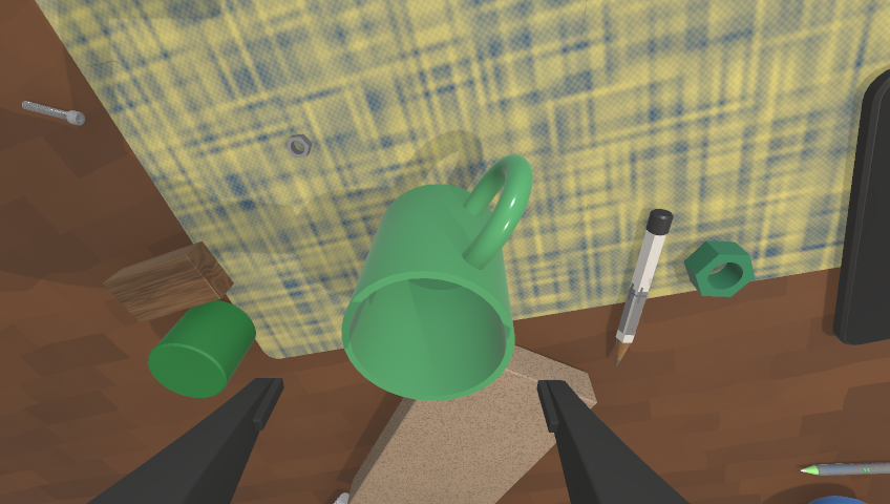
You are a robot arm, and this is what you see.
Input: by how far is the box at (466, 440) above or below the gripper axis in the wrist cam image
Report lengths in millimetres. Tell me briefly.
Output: About 135 mm down.
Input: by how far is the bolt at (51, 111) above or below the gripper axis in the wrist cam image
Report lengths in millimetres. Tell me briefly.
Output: About 70 mm up.
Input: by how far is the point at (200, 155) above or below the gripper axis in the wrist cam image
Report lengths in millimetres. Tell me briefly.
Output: About 49 mm up.
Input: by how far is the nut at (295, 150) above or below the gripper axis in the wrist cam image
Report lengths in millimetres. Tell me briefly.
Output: About 53 mm up.
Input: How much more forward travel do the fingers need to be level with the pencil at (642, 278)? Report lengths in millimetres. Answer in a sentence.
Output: The pencil at (642, 278) is 92 mm ahead.
